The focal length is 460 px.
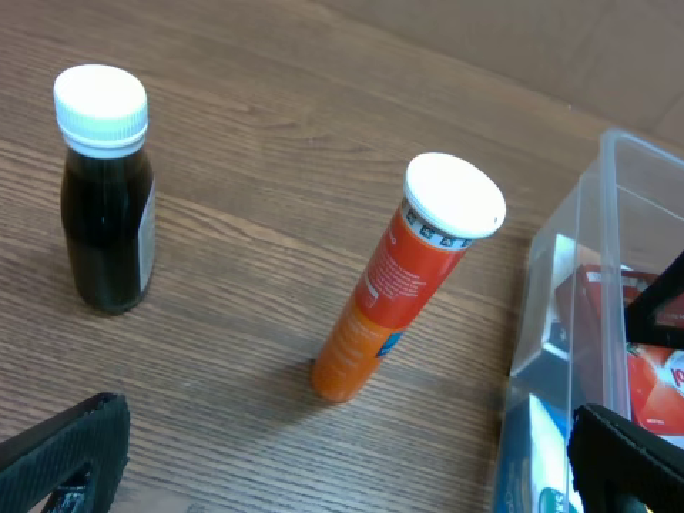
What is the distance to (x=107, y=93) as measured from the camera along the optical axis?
0.528 feet

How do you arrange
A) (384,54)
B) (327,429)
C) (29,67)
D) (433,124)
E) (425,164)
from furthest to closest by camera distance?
(384,54), (433,124), (29,67), (327,429), (425,164)

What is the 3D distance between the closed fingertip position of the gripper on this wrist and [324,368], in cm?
12.5

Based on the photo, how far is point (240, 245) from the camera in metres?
0.278

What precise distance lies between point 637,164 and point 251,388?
0.274 meters

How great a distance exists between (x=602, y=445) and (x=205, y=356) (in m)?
0.185

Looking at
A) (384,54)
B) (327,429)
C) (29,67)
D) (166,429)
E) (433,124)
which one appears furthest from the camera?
(384,54)

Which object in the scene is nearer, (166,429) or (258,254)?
(166,429)

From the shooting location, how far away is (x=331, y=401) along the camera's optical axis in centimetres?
23.3

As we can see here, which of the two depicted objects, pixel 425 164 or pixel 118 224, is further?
pixel 118 224

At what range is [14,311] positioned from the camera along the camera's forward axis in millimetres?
215

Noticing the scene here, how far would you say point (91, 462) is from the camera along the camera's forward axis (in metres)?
0.083

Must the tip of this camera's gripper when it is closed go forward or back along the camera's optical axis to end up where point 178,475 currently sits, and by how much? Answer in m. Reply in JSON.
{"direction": "forward", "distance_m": 0.097}

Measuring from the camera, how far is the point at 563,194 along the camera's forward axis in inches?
16.96

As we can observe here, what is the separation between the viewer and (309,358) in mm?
245

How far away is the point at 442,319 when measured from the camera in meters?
0.289

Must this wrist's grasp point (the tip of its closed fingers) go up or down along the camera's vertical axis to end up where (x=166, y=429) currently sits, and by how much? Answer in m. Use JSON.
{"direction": "down", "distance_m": 0.042}

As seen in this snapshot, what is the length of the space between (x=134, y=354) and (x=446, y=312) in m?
0.181

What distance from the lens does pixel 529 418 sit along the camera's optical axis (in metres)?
0.225

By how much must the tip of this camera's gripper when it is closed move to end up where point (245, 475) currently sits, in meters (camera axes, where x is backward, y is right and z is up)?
(-0.104, -0.042, -0.061)

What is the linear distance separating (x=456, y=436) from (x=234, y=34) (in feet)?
1.289

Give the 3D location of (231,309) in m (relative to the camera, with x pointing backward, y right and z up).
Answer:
(-0.249, -0.059, -0.029)

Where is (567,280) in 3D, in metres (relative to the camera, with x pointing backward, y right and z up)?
(-0.256, 0.126, -0.013)

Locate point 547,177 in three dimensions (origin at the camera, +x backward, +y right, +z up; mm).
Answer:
(-442, 198, 76)

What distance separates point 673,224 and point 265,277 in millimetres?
278

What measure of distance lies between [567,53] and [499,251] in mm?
338

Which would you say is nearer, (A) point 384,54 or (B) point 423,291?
(B) point 423,291
